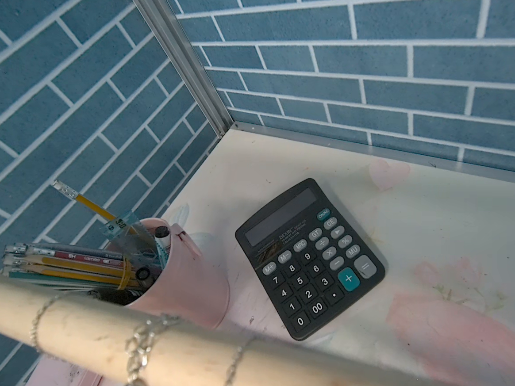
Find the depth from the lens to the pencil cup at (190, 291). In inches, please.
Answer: 11.8 inches
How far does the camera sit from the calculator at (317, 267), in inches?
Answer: 12.9 inches
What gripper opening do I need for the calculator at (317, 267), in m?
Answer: 0.119 metres
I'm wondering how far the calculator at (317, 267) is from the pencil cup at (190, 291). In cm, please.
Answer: 13.5 centimetres
